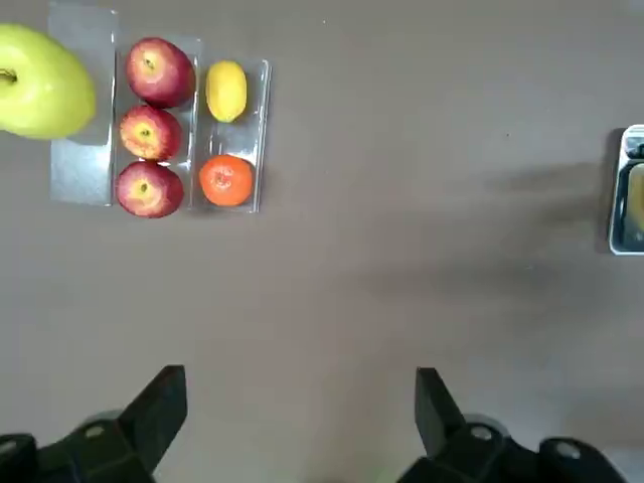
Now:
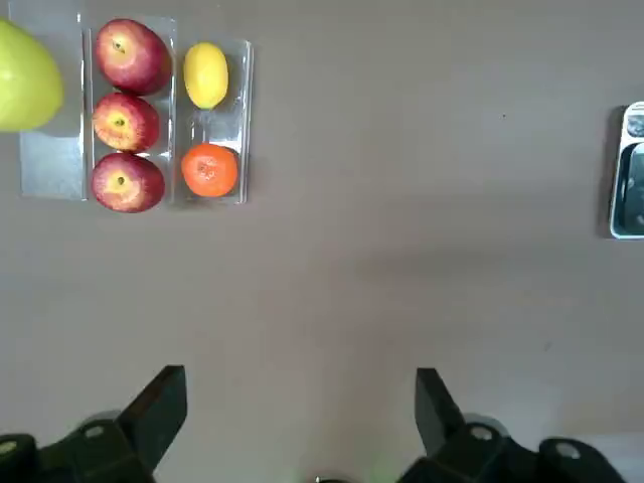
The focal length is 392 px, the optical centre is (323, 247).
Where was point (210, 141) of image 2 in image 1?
[227, 152]
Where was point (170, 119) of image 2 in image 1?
[191, 131]
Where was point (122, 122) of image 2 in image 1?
[147, 132]
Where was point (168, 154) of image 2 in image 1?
[188, 164]
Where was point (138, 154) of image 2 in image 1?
[160, 163]
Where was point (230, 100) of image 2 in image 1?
[248, 114]
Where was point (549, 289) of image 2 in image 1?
[551, 303]
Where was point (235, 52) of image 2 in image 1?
[255, 71]
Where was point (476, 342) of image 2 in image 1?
[478, 353]
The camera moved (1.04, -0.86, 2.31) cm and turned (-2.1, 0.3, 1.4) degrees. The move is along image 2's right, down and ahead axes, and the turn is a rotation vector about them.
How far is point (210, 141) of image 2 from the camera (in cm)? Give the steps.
Same point in image 1: (227, 152)
Lens distortion: small
Without the rotation = (227, 152) rotated by (2.1, -0.3, -1.4) degrees = (221, 139)
Disparity in x = 221 - 210 = 11 px
Pixels from centre = 221 - 323 = -102 px
Depth = (focal length * move right - pixels from centre * move ahead) / disparity = (392 * 1.04 - (-102) * 2.31) / 11 = (407.68 - (-235.62)) / 11 = 643.3 / 11 = 58.5 cm
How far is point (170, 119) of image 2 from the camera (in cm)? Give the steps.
Same point in image 1: (191, 131)
Lens distortion: small
Without the rotation = (191, 131) rotated by (2.1, -0.3, -1.4) degrees = (184, 118)
Disparity in x = 184 - 170 = 14 px
Pixels from centre = 184 - 323 = -139 px
Depth = (focal length * move right - pixels from centre * move ahead) / disparity = (392 * 1.04 - (-139) * 2.31) / 14 = (407.68 - (-321.09)) / 14 = 728.77 / 14 = 52.1 cm
